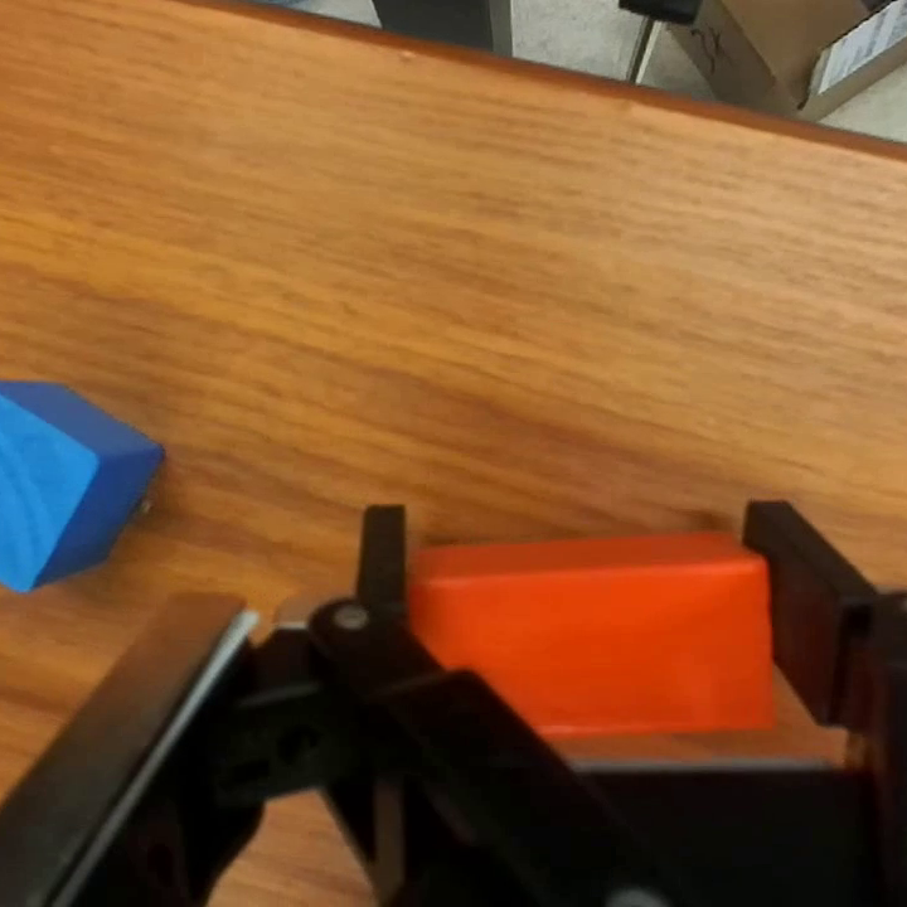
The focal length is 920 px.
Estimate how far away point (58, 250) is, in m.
0.205
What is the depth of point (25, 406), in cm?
17.6
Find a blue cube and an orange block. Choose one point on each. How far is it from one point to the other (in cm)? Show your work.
Blue cube: pixel (23, 495), depth ≈ 17.4 cm
Orange block: pixel (611, 627), depth ≈ 15.4 cm
Difference across the image ≈ 10.9 cm
Depth difference = 17.4 - 15.4 = 2.0 cm
Distance = √(difference across the image² + depth difference²) = √(10.9² + 2.0²) = 11.1 cm
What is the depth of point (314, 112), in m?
0.198
